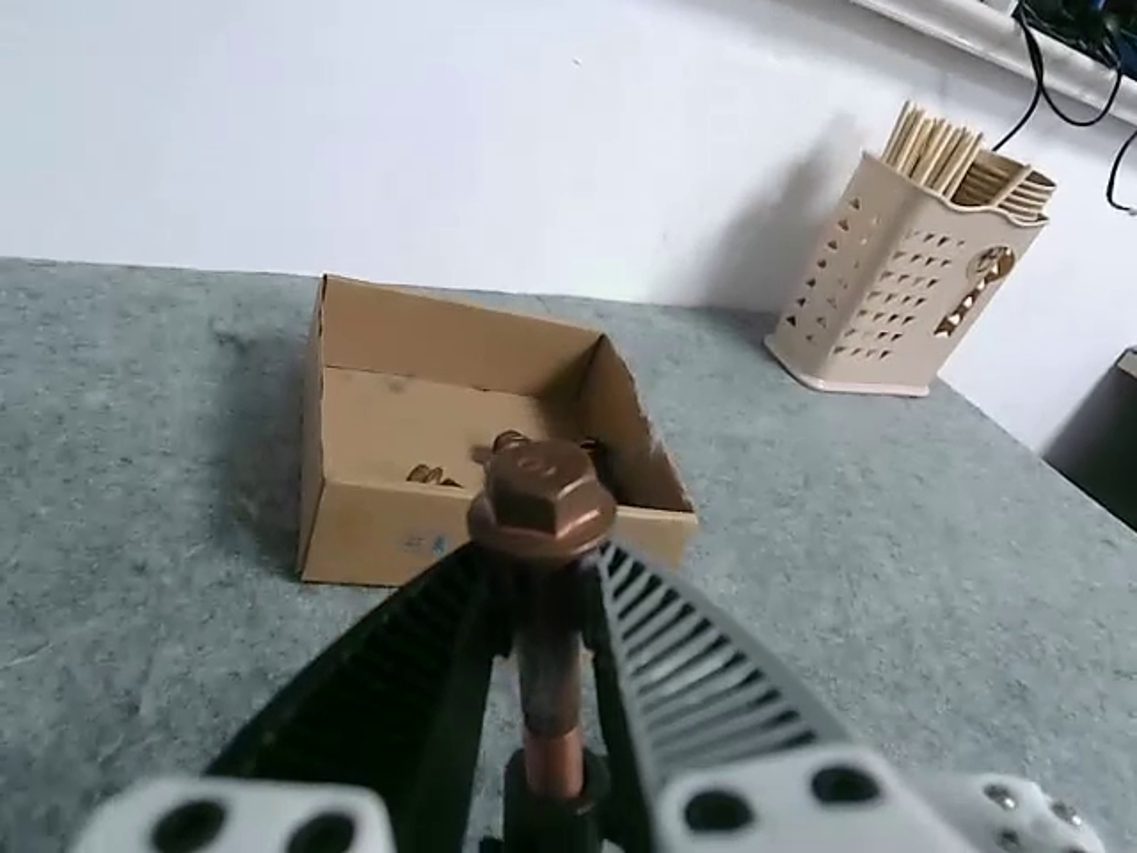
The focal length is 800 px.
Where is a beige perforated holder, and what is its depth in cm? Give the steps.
Position in the image: (898, 286)
Opposite edges: (830, 390), (983, 145)
Apparent size = √((983 − 830)² + (390 − 145)²) = 289 px
Physical size ≈ 20.2 cm
Depth = focal length × physical size ÷ apparent size = 800 × 20.2 ÷ 289 = 55.9 cm
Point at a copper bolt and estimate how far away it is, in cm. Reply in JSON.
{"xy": [542, 507], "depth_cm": 10.4}
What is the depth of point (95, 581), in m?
0.271
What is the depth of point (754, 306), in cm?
68.9
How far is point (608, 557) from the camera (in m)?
0.110
